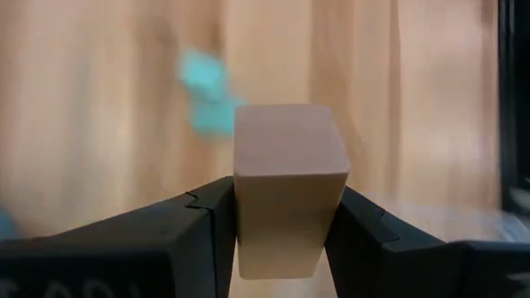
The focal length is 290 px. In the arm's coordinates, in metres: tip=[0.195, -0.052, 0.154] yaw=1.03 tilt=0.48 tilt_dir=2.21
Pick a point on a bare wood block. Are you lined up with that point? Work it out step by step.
Bare wood block: pixel (289, 178)
Where the gripper would land: (275, 191)
Error right in the image ≈ -0.006 m (measured in the arm's xy plane; from this camera angle, the point appears right of the landing spot)
Error up in the image ≈ 0.006 m
Image right, in the arm's axes = (cos(yaw), sin(yaw)) = (cos(1.03), sin(1.03)) = (0.515, 0.857)
Image up, in the arm's axes = (-sin(yaw), cos(yaw)) = (-0.857, 0.515)
Move = error right * image right + error up * image up = -0.006 * (0.515, 0.857) + 0.006 * (-0.857, 0.515) = (-0.008, -0.002) m
Goal = tip + move = (0.195, -0.052) + (-0.008, -0.002) = (0.187, -0.054) m
Distance to move = sqrt((-0.008)^2 + (-0.002)^2) = 0.008 m
Lined up (within 0.02 m)? 0.008 < 0.02, so yes
